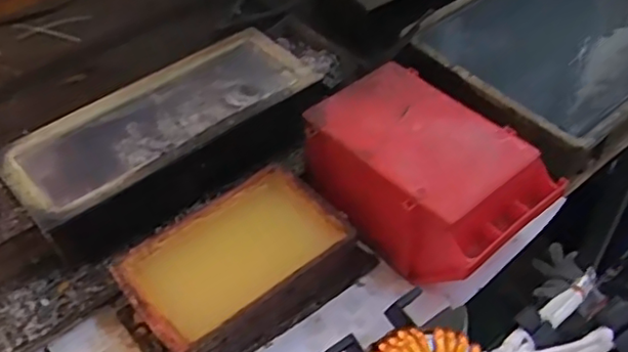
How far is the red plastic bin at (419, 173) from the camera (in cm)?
66.7
